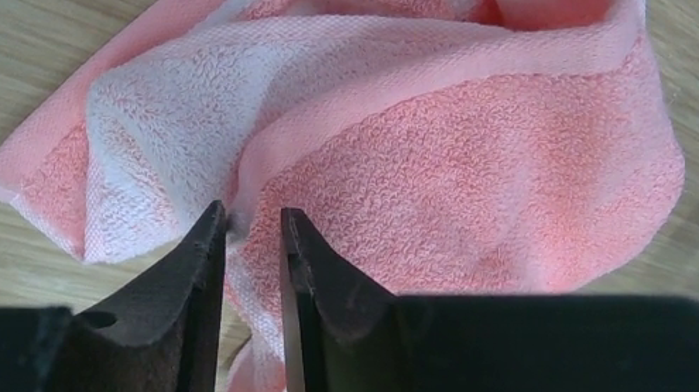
How far is the small towel at <459, 114> from where the fingertips are in cm? Roughly is fine.
=> Roughly 6cm.
